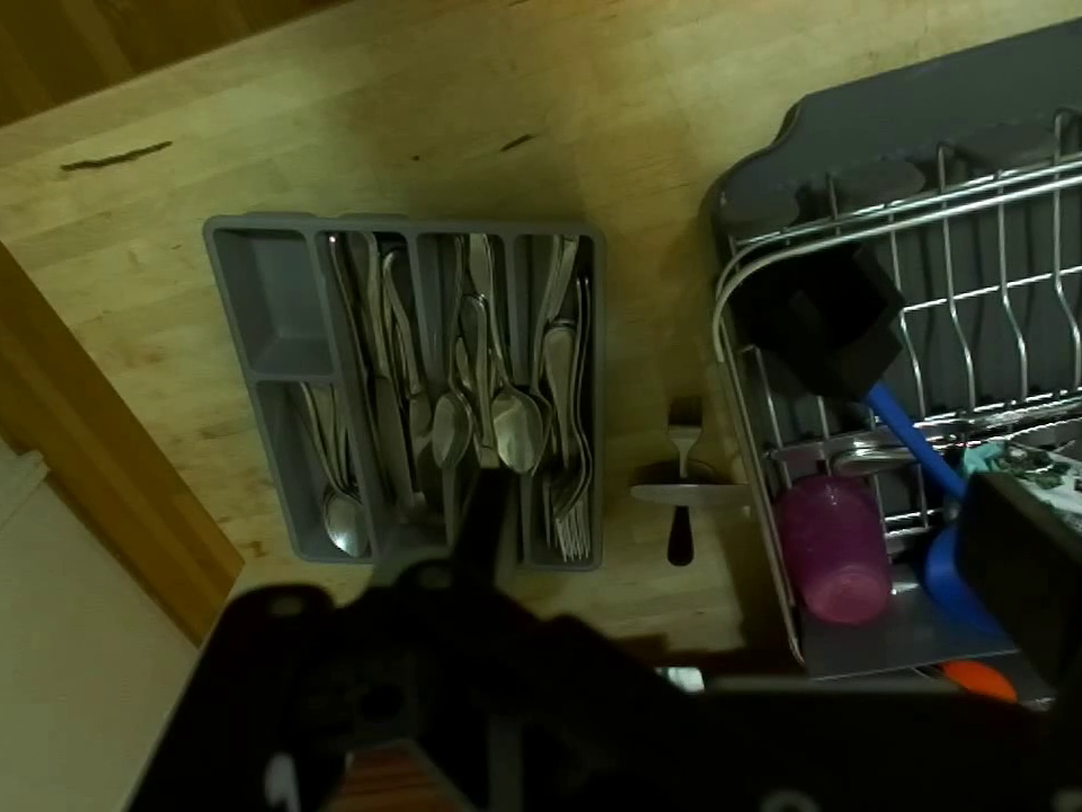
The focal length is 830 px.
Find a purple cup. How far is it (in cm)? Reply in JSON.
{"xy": [834, 550], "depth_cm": 54.4}
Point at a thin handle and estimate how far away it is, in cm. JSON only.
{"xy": [679, 543], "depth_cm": 71.3}
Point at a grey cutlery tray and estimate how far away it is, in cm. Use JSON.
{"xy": [283, 297], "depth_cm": 59.6}
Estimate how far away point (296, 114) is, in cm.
52.2
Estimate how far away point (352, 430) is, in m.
0.618
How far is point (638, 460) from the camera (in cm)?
66.7
